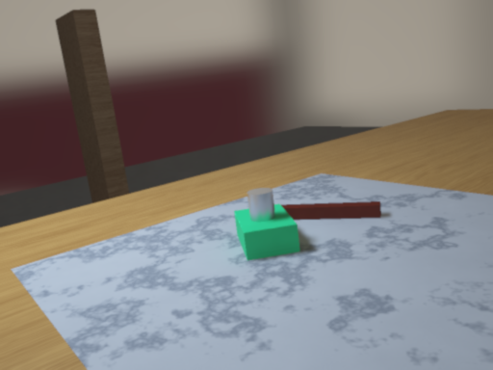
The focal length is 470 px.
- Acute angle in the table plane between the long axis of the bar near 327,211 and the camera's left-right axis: 17 deg
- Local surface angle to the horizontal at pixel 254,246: 90 deg
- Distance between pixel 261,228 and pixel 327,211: 0.106 metres
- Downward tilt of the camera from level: 13 deg
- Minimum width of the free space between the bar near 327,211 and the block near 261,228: 0.023 metres
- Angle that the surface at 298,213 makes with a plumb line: 2 deg
